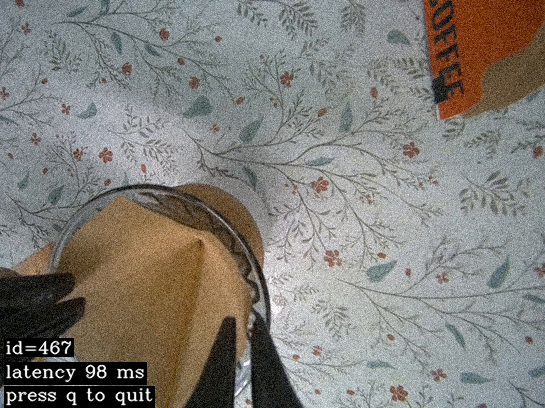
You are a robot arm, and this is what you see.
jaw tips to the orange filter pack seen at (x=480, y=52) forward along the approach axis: 13cm
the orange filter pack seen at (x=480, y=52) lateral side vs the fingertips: right
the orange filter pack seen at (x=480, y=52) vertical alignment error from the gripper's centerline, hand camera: up by 10cm
